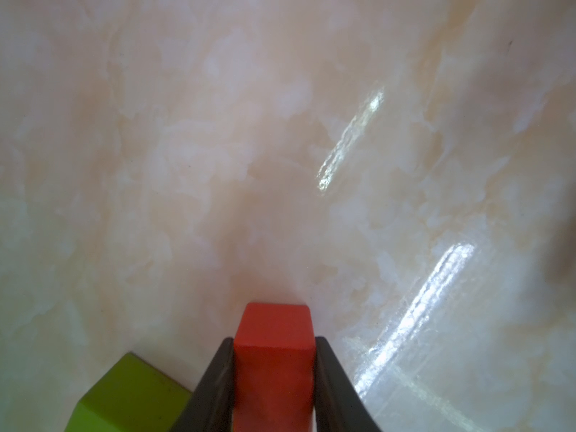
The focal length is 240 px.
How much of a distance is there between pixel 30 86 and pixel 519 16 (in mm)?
209

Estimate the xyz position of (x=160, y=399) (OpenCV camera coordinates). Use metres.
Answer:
(-0.058, 0.078, 0.108)

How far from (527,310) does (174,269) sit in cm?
15.5

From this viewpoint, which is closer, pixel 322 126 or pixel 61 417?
pixel 322 126

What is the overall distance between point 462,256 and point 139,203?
145 millimetres

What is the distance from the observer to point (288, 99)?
0.333ft

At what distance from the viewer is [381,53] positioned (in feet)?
0.321

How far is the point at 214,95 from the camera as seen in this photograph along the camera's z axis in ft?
0.337

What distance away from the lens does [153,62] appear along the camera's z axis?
0.336ft

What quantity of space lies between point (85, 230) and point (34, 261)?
0.111 feet

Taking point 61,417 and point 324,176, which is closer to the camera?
point 324,176

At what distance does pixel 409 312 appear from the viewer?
0.109 meters

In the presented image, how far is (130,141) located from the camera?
4.21 inches

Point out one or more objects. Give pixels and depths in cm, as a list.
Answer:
- green column (127, 397): 10.2 cm
- red block (271, 329): 9.1 cm

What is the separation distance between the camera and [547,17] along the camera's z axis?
9.4 centimetres

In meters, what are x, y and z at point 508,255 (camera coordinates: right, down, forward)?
(0.090, 0.015, 0.105)

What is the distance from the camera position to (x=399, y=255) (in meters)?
0.107
